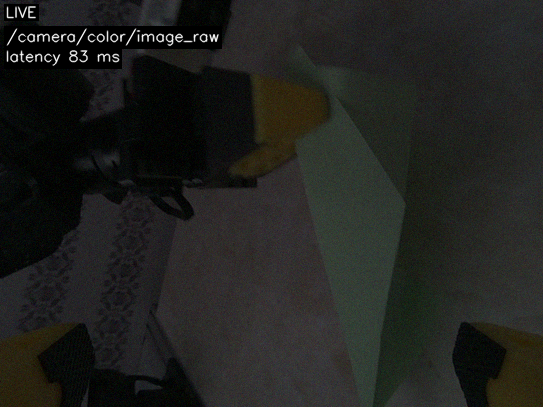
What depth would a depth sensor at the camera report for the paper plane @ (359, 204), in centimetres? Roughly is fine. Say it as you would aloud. Eighteen centimetres.
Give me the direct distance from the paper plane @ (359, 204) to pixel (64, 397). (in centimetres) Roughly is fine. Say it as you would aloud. Fourteen centimetres.
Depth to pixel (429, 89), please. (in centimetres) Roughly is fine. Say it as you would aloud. Twenty-six centimetres.
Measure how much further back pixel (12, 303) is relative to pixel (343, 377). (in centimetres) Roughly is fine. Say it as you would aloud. Forty centimetres.
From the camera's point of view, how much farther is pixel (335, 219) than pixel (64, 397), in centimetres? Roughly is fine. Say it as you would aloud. Eleven centimetres.
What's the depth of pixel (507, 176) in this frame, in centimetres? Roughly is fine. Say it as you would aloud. Twenty-one centimetres.
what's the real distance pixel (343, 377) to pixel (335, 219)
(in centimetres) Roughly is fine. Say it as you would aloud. Fifteen centimetres.
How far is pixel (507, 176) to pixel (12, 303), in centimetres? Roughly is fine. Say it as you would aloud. Eighty centimetres.
